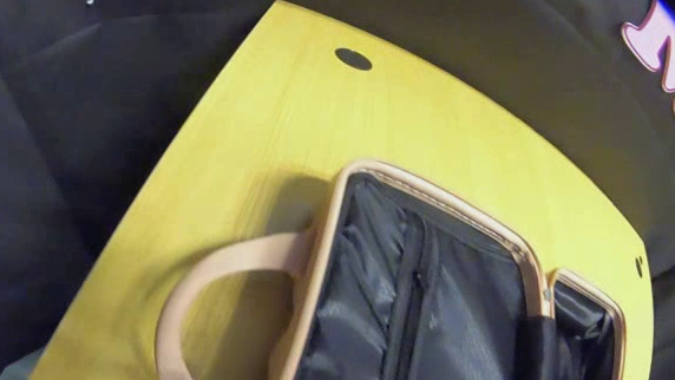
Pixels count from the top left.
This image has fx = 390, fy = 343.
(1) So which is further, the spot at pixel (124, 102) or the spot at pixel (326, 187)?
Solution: The spot at pixel (124, 102)
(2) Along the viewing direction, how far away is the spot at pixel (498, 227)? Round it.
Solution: 13 inches
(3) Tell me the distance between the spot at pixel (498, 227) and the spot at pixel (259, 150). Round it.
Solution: 9 inches
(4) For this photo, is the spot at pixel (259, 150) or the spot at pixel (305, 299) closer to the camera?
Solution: The spot at pixel (305, 299)
